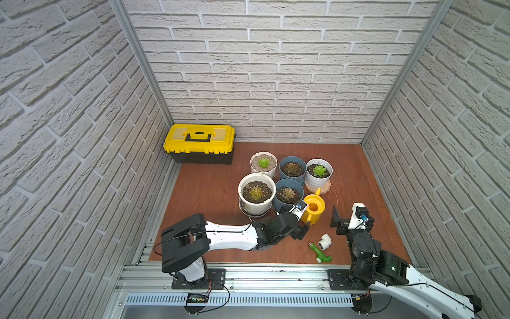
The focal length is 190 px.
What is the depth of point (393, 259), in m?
0.56
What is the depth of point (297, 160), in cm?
98.9
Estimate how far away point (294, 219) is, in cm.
62.1
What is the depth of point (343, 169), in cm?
111.1
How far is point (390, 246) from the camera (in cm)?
84.7
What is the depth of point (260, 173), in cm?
90.8
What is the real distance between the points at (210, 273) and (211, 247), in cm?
39.6
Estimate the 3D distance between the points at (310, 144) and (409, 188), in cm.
57.5
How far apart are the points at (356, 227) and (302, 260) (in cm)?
32.2
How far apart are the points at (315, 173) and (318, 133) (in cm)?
34.6
